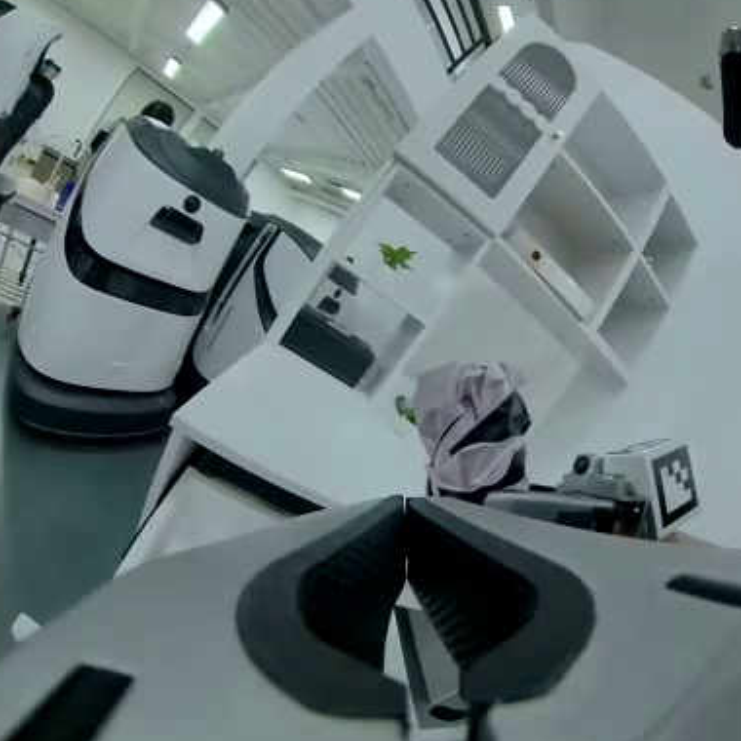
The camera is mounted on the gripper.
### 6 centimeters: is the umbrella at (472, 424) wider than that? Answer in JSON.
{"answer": true}

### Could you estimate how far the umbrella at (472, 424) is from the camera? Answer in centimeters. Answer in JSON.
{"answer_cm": 19.8}

